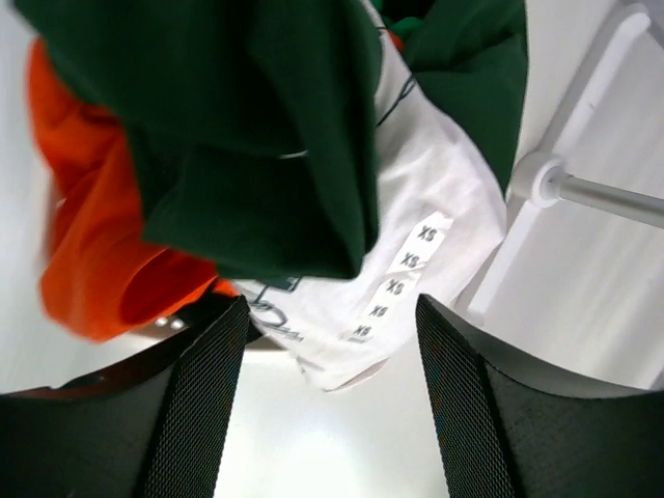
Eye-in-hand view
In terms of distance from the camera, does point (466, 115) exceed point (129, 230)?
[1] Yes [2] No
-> 1
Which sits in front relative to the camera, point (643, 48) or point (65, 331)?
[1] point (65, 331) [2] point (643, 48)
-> 1
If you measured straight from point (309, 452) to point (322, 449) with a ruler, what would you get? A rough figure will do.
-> 16 mm.
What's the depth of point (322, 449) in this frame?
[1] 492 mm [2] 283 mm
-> 1
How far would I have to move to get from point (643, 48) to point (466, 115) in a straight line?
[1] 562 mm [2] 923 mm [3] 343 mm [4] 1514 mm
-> 3
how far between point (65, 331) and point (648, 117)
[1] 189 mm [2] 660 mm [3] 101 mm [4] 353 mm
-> 2
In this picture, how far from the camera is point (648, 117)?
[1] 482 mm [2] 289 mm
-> 1
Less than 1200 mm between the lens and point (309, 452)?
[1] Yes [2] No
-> 1
